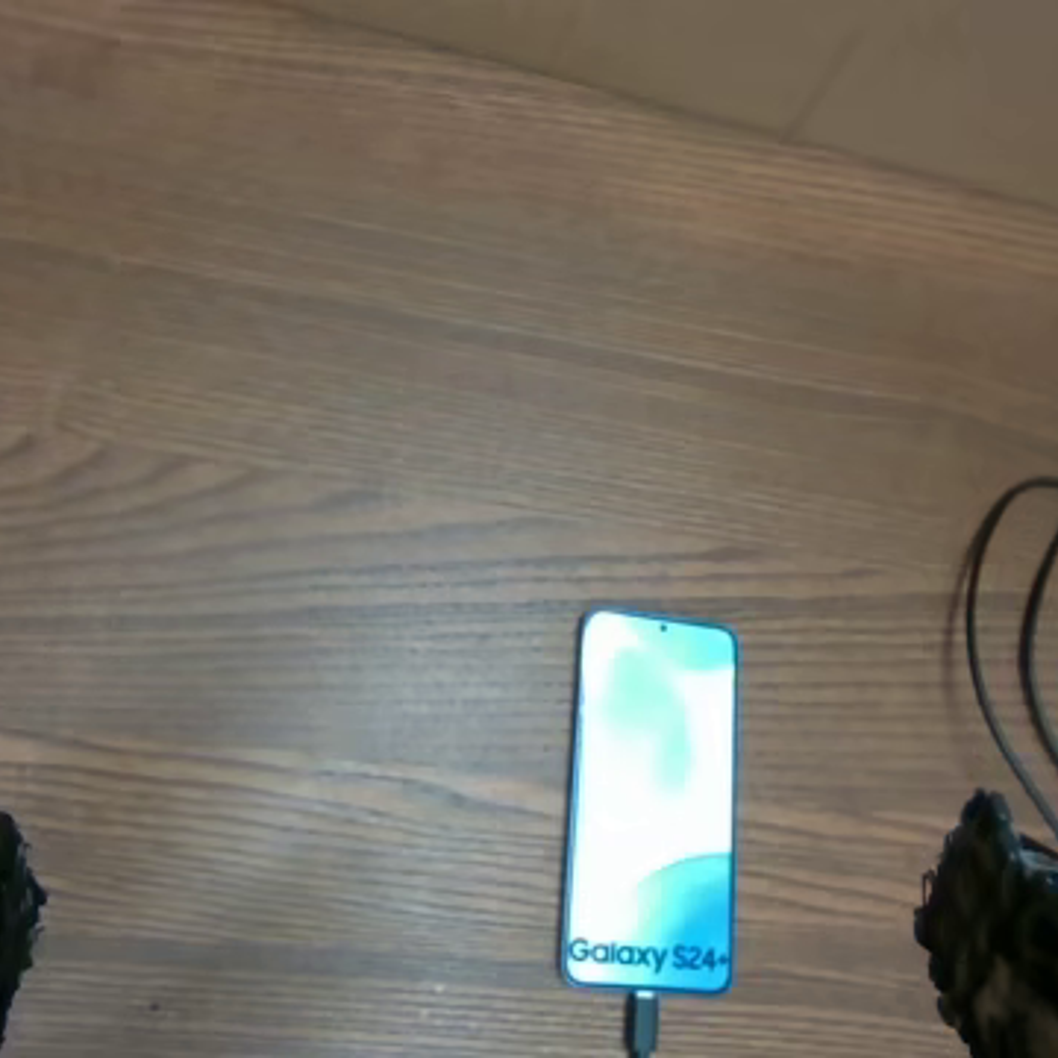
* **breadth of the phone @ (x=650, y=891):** 7.4 centimeters.
